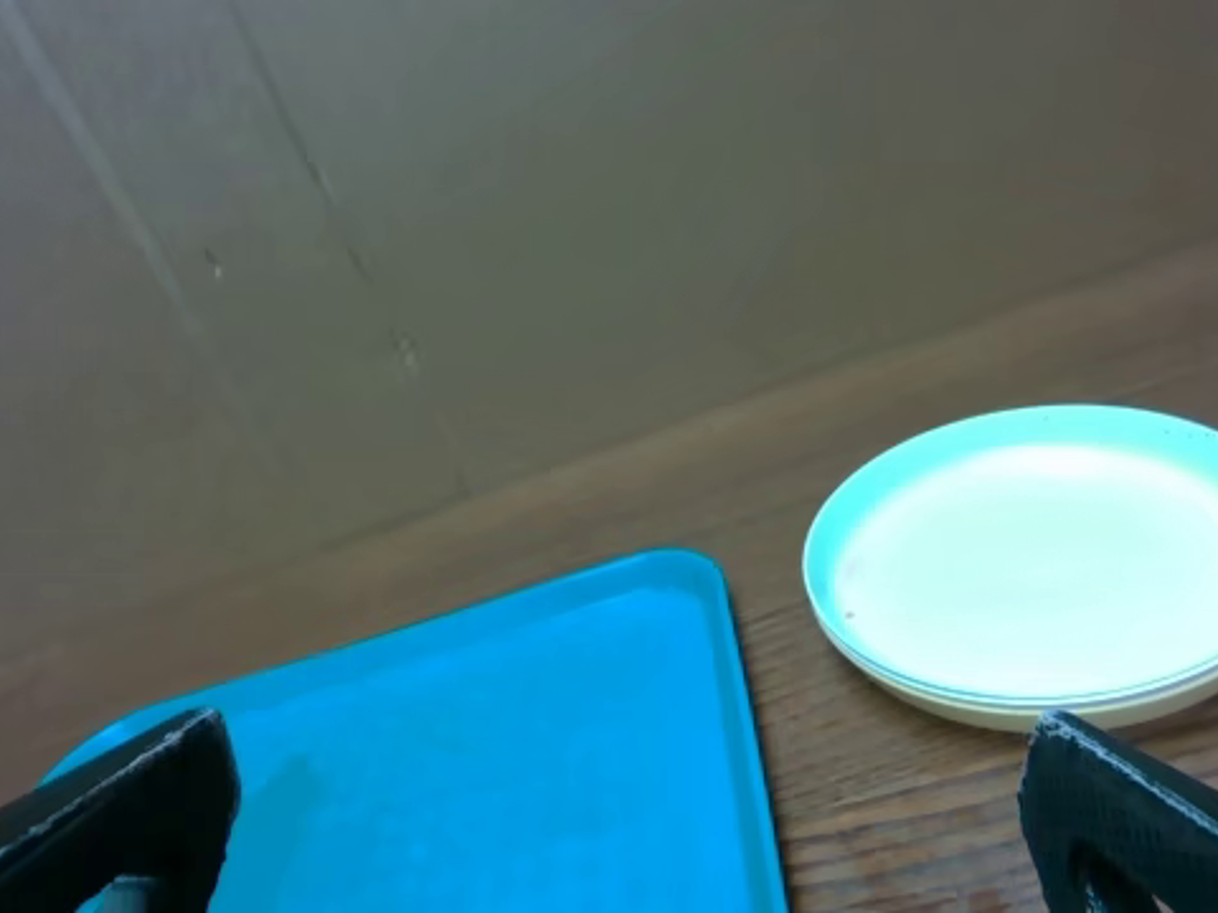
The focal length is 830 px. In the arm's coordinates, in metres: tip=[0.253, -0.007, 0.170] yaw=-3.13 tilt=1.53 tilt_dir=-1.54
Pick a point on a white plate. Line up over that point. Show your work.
White plate: at (1056, 561)
Where the gripper would land: below the picture
Gap right in the picture ≈ 0.128 m
Gap up in the picture ≈ 0.224 m
Picture right, in the arm's axes = (cos(yaw), sin(yaw)) = (cos(-3.13), sin(-3.13)) = (-1.000, -0.012)
Picture up, in the arm's axes = (-sin(yaw), cos(yaw)) = (0.012, -1.000)
Move = gap right * picture right + gap up * picture up = 0.128 * (-1.000, -0.012) + 0.224 * (0.012, -1.000) = (-0.125, -0.226) m
New position = tip + move = (0.253, -0.007) + (-0.125, -0.226) = (0.128, -0.233) m
Distance to move = sqrt((-0.125)^2 + (-0.226)^2) = 0.258 m
Already lined up (within 0.02 m)? 0.258 >= 0.02, so no
